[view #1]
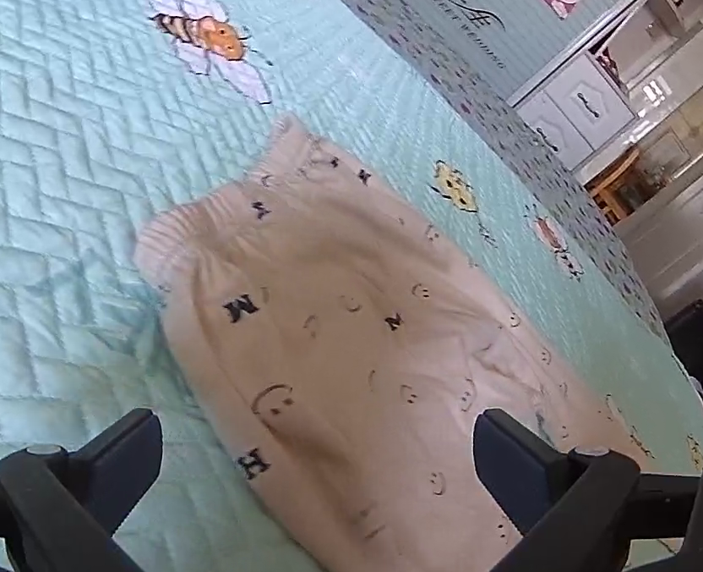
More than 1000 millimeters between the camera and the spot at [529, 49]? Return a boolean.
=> True
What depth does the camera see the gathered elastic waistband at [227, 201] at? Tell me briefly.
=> 310 millimeters from the camera.
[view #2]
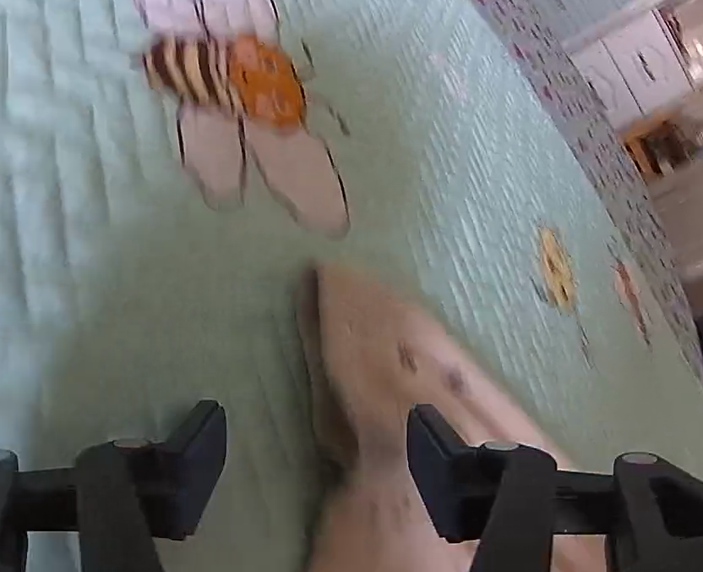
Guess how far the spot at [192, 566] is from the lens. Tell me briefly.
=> Its depth is about 146 millimeters.
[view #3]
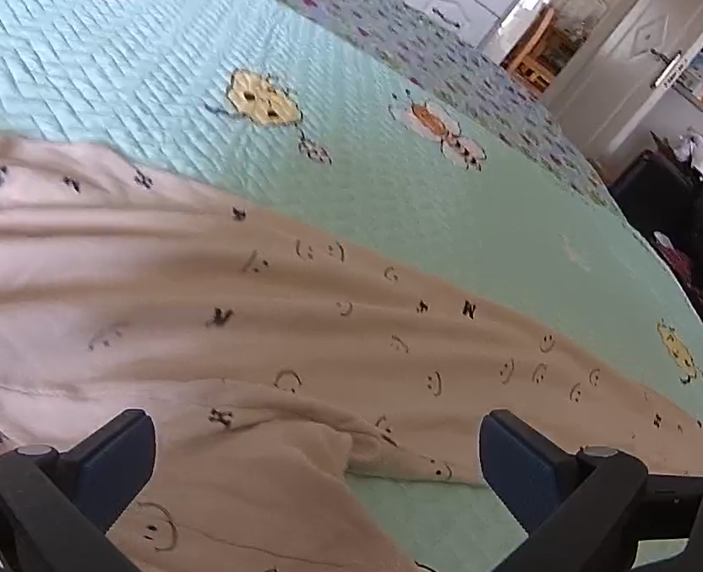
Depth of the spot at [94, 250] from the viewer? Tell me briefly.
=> About 260 millimeters.
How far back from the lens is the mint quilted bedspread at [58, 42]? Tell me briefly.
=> The mint quilted bedspread at [58, 42] sits about 393 millimeters away.
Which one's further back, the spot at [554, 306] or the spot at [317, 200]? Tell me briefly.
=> Farther: the spot at [554, 306]
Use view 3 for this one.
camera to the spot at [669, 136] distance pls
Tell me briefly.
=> Around 2461 millimeters.
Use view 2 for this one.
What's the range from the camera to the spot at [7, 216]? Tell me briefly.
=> About 143 millimeters.
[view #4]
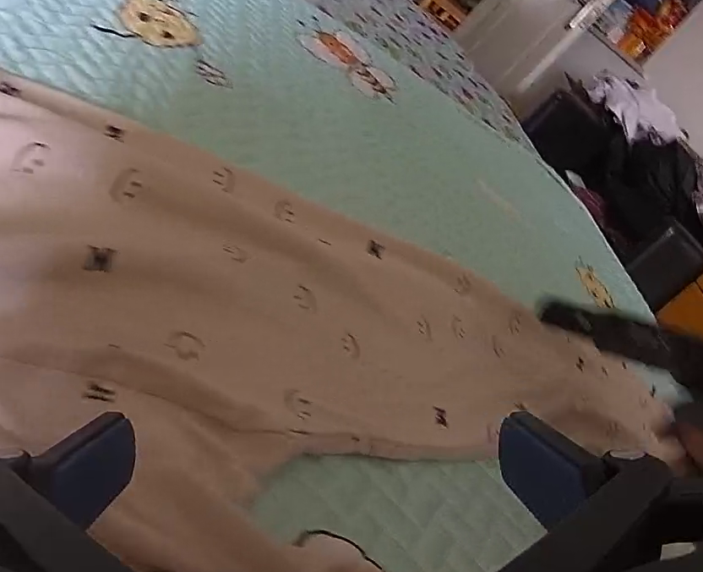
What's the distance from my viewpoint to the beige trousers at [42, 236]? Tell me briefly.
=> I'd say 216 millimeters.
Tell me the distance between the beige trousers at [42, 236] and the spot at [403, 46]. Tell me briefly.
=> Approximately 943 millimeters.
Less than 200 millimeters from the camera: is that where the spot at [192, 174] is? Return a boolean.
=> False
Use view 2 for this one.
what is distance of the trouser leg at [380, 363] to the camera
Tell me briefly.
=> 238 millimeters, roughly.
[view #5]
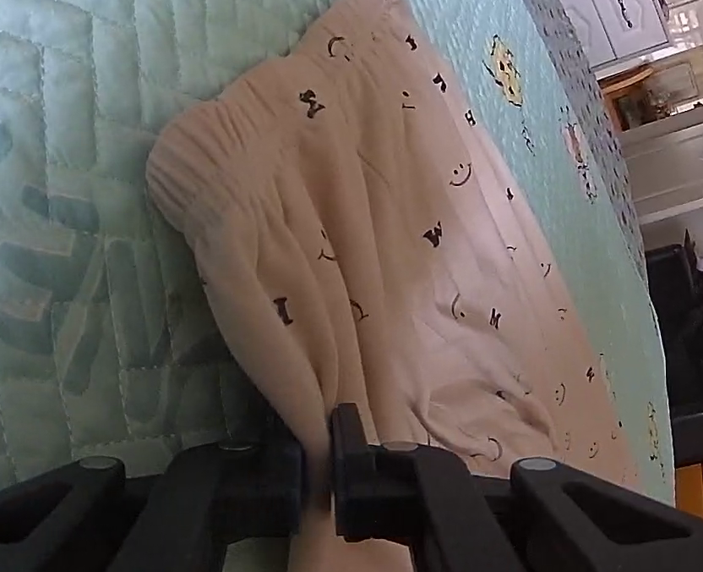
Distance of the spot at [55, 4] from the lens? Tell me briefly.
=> 134 millimeters, roughly.
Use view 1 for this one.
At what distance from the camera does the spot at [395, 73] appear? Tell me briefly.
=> The spot at [395, 73] sits about 879 millimeters away.
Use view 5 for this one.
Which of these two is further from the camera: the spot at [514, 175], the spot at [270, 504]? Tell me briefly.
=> I'd go with the spot at [514, 175].
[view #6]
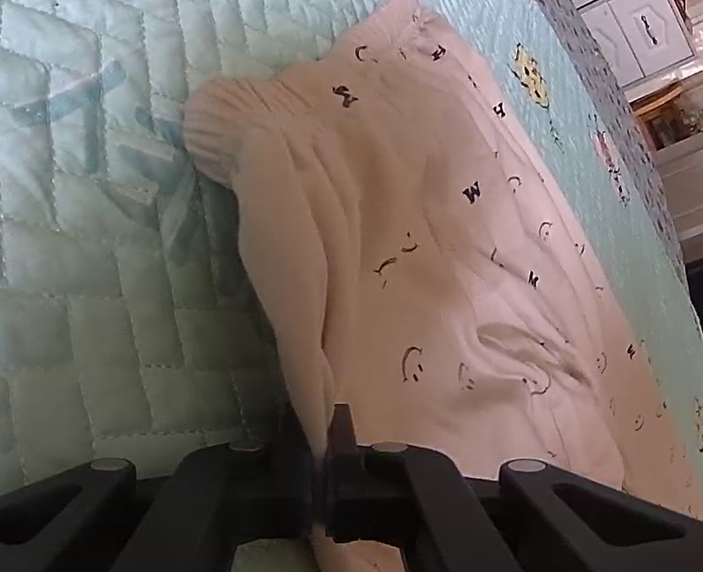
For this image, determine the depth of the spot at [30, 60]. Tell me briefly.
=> 132 millimeters.
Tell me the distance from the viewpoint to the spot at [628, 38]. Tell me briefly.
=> Somewhere near 2264 millimeters.
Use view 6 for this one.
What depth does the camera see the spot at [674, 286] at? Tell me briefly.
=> Maybe 991 millimeters.
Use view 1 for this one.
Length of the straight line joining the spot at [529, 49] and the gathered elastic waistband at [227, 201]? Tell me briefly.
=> About 2469 millimeters.
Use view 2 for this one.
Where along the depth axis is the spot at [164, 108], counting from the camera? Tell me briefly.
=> Somewhere near 208 millimeters.
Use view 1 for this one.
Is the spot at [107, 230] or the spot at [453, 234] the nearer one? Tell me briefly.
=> Closer: the spot at [107, 230]
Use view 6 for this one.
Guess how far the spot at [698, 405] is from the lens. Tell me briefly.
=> That's 839 millimeters.
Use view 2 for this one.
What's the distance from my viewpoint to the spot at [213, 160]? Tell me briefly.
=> It's about 218 millimeters away.
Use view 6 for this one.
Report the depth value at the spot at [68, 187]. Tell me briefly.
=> The spot at [68, 187] sits about 132 millimeters away.
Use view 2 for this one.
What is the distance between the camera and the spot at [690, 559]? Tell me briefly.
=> About 64 millimeters.
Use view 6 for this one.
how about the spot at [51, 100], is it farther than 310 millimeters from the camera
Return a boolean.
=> False
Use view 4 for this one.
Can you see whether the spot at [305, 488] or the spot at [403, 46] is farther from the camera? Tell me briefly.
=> The spot at [403, 46] is further away.
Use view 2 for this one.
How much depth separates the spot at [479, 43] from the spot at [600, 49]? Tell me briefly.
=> Looks like 1546 millimeters.
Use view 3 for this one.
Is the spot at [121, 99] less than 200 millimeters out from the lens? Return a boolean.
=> False
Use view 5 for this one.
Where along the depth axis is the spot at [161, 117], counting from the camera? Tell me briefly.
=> About 159 millimeters from the camera.
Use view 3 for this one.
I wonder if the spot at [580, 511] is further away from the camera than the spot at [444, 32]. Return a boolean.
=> False
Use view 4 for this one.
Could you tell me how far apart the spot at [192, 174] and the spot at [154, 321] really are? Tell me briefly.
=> 101 millimeters or so.
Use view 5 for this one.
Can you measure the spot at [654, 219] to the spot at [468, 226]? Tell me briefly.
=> Straight line: 2634 millimeters.
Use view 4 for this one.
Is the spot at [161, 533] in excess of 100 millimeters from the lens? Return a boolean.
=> True
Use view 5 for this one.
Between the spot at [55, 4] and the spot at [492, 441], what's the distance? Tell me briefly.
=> About 229 millimeters.
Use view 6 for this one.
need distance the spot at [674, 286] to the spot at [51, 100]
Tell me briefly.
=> About 1064 millimeters, straight-line.
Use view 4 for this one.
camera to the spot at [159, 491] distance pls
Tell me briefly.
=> Somewhere near 180 millimeters.
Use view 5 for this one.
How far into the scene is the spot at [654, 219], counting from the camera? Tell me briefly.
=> I'd estimate 2593 millimeters.
